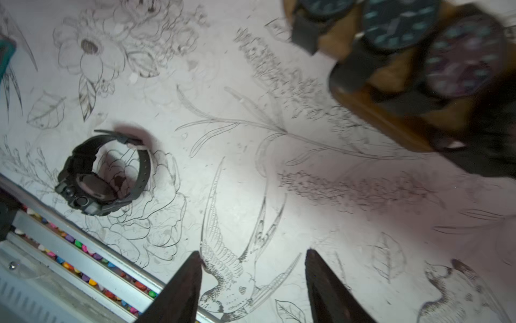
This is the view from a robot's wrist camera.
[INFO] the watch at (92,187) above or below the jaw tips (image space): above
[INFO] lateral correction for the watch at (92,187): left 166 millimetres
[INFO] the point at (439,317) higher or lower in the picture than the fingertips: lower
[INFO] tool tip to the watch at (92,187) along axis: 89 millimetres
